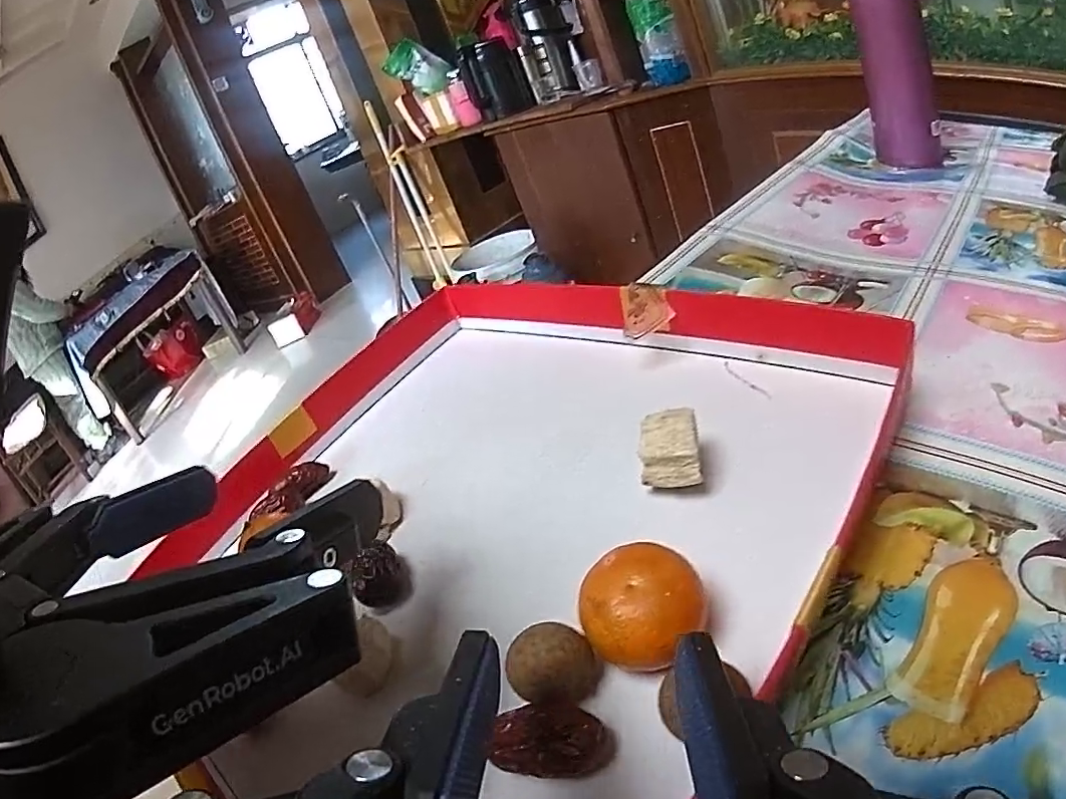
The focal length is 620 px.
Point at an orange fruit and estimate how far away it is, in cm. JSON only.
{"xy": [640, 598], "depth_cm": 14.6}
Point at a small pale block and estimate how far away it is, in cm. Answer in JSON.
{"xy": [669, 436], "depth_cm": 19.3}
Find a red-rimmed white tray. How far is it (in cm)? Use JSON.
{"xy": [495, 409], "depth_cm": 27.8}
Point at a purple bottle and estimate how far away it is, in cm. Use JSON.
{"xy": [913, 127], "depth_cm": 39.4}
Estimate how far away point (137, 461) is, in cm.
260.0
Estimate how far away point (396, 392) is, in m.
0.32
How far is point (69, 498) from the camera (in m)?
2.65
